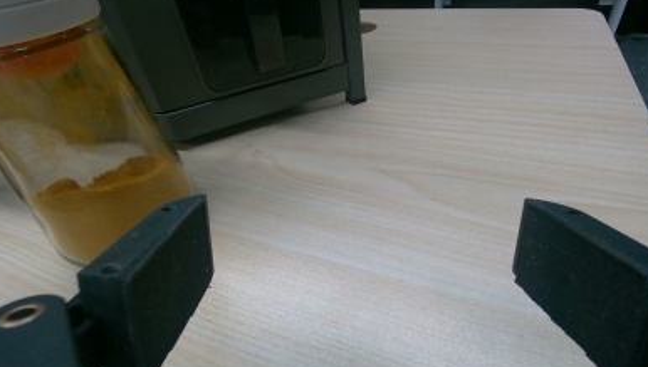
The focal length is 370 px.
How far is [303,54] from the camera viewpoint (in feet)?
0.765

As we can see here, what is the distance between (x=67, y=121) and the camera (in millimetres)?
131

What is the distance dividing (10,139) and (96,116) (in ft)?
0.093

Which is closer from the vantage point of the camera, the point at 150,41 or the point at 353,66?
the point at 150,41

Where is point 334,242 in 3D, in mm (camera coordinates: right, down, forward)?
(5, 27, 166)

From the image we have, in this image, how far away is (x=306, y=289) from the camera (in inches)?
5.84

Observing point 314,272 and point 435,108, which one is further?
point 435,108

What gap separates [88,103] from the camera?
13.3cm

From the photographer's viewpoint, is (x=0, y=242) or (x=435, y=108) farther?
(x=435, y=108)

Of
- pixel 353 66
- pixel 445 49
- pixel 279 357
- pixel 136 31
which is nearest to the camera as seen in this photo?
pixel 279 357

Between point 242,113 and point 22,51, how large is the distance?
13.3cm

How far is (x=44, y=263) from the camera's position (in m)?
0.180

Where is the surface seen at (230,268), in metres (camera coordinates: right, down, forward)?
(-0.041, 0.038, 0.162)

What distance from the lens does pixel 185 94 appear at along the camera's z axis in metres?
0.223

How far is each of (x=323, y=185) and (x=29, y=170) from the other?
0.416 feet

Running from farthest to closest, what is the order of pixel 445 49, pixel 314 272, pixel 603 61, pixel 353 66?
pixel 445 49 → pixel 603 61 → pixel 353 66 → pixel 314 272

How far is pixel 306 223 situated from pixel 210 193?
66 millimetres

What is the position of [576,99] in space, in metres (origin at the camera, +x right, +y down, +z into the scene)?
(0.168, -0.056, 0.240)

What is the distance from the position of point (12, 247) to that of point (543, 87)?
34.4 cm

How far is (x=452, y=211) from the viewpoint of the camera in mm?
172

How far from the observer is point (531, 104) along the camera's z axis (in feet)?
0.794

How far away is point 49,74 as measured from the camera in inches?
4.84

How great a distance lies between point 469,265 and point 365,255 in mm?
43
